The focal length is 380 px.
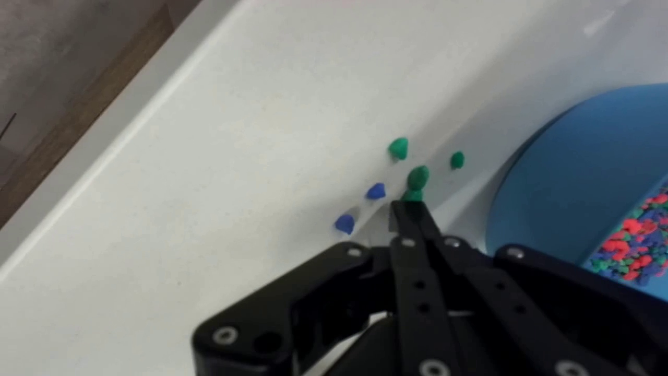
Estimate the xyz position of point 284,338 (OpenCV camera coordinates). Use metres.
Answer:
(-0.012, 0.034, 0.087)

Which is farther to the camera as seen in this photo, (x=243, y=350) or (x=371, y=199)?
(x=371, y=199)

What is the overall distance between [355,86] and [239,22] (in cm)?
4.4

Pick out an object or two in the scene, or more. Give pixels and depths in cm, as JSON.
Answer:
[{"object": "blue bowl", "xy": [548, 183], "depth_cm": 15.1}, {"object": "green sweet", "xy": [414, 196], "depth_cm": 17.2}]

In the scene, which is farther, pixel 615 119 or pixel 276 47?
pixel 615 119

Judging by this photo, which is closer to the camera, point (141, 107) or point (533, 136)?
point (141, 107)

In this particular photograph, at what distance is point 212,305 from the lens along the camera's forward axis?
16.5 centimetres

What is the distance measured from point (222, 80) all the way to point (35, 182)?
0.329m

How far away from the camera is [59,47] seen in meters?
0.788

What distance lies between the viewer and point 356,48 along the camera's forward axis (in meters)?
0.126

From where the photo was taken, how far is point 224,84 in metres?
0.116

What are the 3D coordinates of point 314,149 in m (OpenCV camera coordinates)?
(-0.008, -0.015, 0.142)

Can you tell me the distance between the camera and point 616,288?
0.102m

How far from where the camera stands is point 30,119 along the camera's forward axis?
837 mm

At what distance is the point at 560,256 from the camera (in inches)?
5.18

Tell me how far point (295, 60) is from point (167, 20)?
0.804ft

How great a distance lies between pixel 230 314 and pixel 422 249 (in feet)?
0.207

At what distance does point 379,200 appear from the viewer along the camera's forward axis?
0.553 ft
